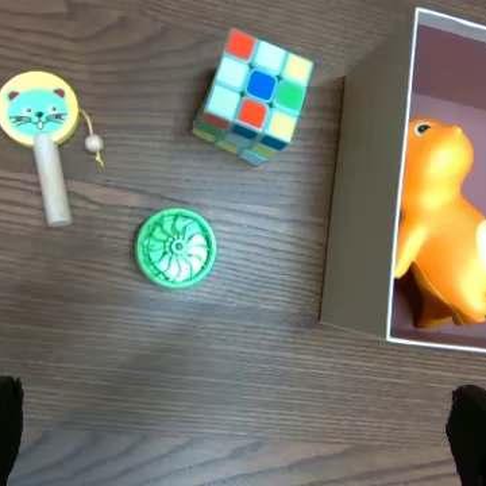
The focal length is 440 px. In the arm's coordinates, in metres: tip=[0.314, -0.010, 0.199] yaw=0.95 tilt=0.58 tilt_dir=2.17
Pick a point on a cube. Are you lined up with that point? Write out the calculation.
Cube: at (246, 119)
Spot straight below the gripper: (168, 318)
Gap right in the image ~ 0.038 m
Gap up in the image ~ 0.122 m
Image right, in the arm's axes = (cos(yaw), sin(yaw)) = (cos(0.95), sin(0.95)) = (0.582, 0.813)
Image up, in the arm's axes = (-sin(yaw), cos(yaw)) = (-0.813, 0.582)
Move = gap right * image right + gap up * image up = 0.038 * (0.582, 0.813) + 0.122 * (-0.813, 0.582) = (-0.077, 0.102) m
Goal = tip + move = (0.314, -0.010) + (-0.077, 0.102) = (0.237, 0.092) m
Distance to move = sqrt((-0.077)**2 + 0.102**2) = 0.128 m
Lined up (within 0.02 m)? 0.128 >= 0.02, so no
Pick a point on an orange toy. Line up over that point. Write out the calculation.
Orange toy: at (456, 249)
Spot straight below the gripper: (168, 318)
Gap right in the image ~ 0.176 m
Gap up in the image ~ 0.047 m
Image right, in the arm's axes = (cos(yaw), sin(yaw)) = (cos(0.95), sin(0.95)) = (0.582, 0.813)
Image up, in the arm's axes = (-sin(yaw), cos(yaw)) = (-0.813, 0.582)
Move = gap right * image right + gap up * image up = 0.176 * (0.582, 0.813) + 0.047 * (-0.813, 0.582) = (0.064, 0.170) m
Goal = tip + move = (0.314, -0.010) + (0.064, 0.170) = (0.378, 0.160) m
Distance to move = sqrt(0.064**2 + 0.170**2) = 0.182 m
Lined up already (within 0.02 m)? 0.182 >= 0.02, so no
